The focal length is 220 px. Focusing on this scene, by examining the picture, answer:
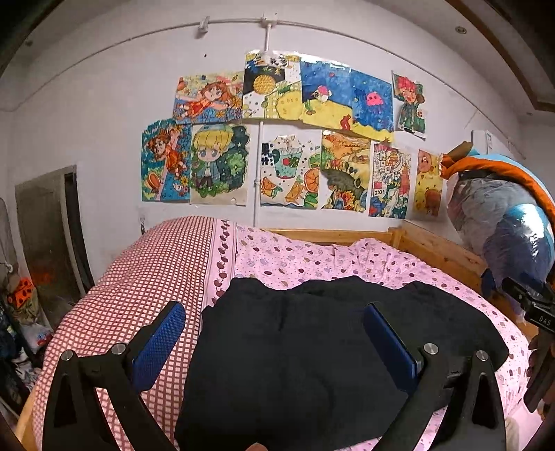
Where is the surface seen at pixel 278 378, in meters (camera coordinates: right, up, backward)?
(0.001, -0.143, -0.165)

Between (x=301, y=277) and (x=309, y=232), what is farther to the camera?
(x=309, y=232)

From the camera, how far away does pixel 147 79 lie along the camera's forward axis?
719mm

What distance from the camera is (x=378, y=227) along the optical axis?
1.053m

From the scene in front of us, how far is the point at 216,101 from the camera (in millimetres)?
803

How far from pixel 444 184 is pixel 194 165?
1441mm

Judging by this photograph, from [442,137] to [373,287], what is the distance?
1273mm

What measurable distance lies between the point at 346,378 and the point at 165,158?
98.9 centimetres

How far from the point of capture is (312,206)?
978mm

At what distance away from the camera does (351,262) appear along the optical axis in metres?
0.671

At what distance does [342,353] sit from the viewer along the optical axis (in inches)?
7.64

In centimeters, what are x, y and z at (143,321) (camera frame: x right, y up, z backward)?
(-20.0, -13.9, -25.0)

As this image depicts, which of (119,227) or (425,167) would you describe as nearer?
(119,227)

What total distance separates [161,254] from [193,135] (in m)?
0.627

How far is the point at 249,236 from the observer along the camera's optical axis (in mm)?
650

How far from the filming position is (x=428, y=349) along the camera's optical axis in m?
0.059

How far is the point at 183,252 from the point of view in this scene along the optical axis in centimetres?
45.0

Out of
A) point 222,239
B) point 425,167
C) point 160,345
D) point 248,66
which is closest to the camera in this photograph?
point 160,345

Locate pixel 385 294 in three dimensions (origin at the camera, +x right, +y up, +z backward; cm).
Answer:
(17.9, -11.1, -31.1)

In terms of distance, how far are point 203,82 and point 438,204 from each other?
4.810 feet

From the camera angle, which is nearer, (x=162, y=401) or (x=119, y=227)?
(x=162, y=401)

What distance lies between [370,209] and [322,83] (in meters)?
0.664

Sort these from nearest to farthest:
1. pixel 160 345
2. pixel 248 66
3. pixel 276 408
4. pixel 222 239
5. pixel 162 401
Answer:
pixel 160 345 < pixel 276 408 < pixel 162 401 < pixel 222 239 < pixel 248 66
